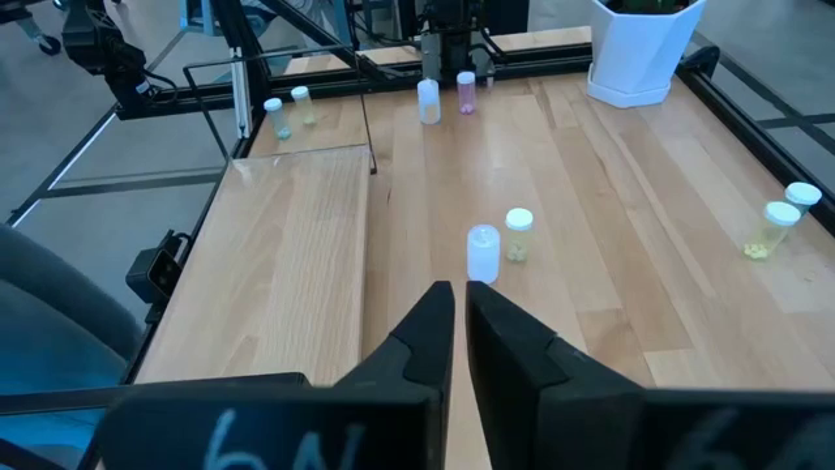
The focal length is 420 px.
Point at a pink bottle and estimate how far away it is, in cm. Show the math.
Pixel: (465, 77)
Edges: (465, 72), (468, 113)
Span in the image = sqrt((468 - 465)^2 + (113 - 72)^2) = 41 px
True span: about 6.7 cm
Distance = focal length * true span / span in the image = 420 * 6.7 / 41 = 68.6 cm
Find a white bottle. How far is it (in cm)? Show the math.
Pixel: (427, 86)
Edges: (427, 78), (431, 122)
Span in the image = sqrt((431 - 427)^2 + (122 - 78)^2) = 44 px
True span: about 6.8 cm
Distance = focal length * true span / span in the image = 420 * 6.8 / 44 = 64.9 cm
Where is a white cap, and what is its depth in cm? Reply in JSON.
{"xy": [804, 195], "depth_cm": 41.4}
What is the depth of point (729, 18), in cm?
313.4
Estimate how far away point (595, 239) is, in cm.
48.1
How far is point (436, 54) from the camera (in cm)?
72.4
